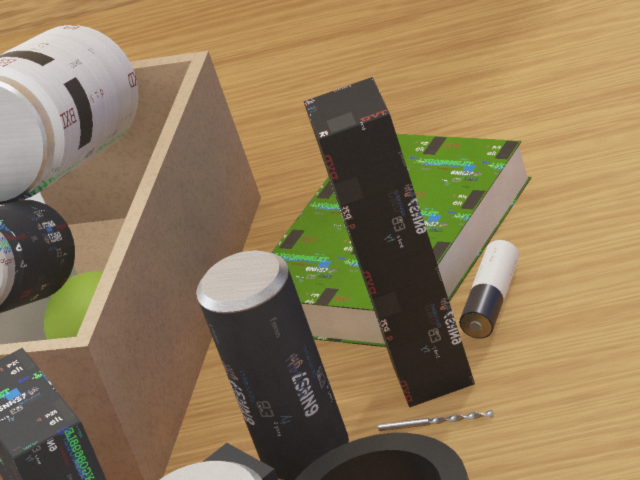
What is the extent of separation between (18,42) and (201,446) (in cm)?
58.0

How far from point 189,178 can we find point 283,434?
0.22m

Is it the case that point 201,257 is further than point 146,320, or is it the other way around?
point 201,257

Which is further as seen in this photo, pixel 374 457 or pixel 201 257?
pixel 201 257

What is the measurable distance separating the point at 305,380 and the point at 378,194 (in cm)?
11.3

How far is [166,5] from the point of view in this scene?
1947 mm

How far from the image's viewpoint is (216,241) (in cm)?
159.8

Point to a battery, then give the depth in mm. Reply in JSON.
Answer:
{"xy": [489, 289], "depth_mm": 1498}

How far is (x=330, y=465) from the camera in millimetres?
1361

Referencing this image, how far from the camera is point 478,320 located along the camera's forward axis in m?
1.49

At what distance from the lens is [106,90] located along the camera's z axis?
1574 millimetres

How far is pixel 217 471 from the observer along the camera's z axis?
1284 mm

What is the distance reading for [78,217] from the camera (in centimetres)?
171.6

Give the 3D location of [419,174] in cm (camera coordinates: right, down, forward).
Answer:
(6.4, -4.2, 160.1)

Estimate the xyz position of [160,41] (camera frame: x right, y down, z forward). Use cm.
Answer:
(-12.2, -15.1, 190.3)

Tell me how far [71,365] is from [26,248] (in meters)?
0.10

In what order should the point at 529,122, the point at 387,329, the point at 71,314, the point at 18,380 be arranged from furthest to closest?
the point at 529,122 > the point at 71,314 > the point at 387,329 > the point at 18,380

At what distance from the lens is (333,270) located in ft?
5.06
